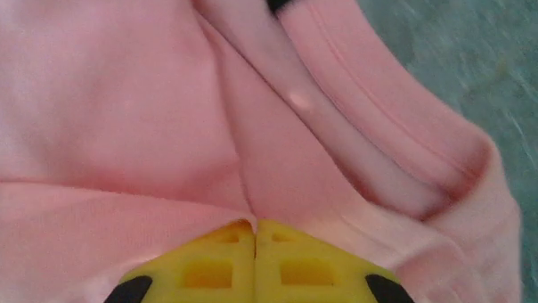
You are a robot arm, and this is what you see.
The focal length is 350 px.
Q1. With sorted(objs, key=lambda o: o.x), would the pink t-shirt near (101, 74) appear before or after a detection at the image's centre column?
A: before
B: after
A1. A

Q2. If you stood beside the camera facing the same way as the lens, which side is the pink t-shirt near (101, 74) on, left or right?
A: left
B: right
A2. A

